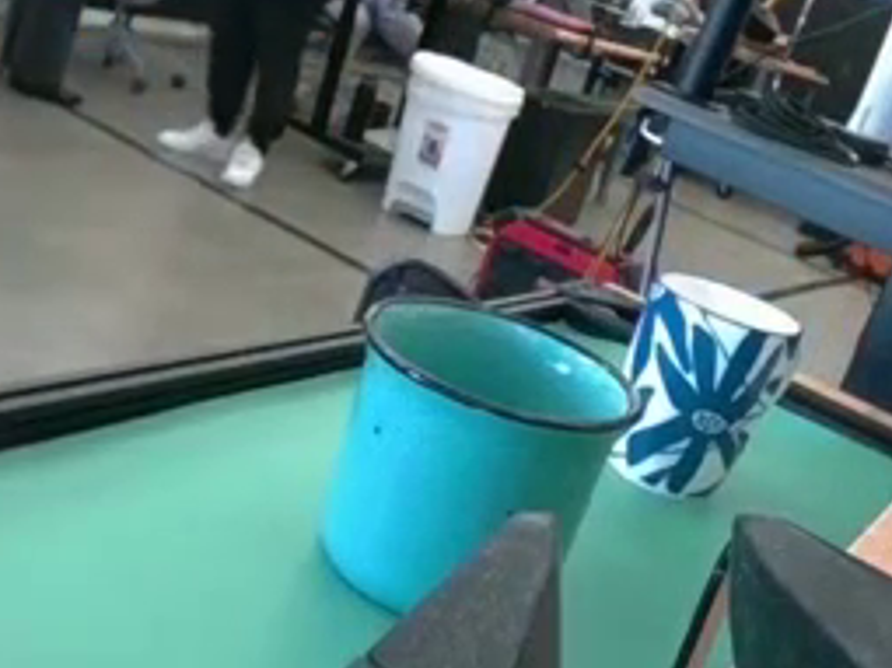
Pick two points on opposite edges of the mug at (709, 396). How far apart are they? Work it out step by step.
True size ≈ 7.5 cm
Endpoints: (626, 363), (760, 416)
Size in pixels = √((760 - 626)² + (416 - 363)²) = 144 px
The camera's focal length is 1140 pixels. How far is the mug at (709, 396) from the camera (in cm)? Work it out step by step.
Depth = focal length × true size / size in pixels = 1140 × 7.5 / 144 = 59.4 cm
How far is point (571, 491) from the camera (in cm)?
41.7
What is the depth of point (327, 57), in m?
4.35
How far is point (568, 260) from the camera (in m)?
3.04
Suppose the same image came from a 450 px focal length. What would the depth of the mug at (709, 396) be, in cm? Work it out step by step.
Depth = focal length × true size / size in pixels = 450 × 7.5 / 144 = 23.4 cm
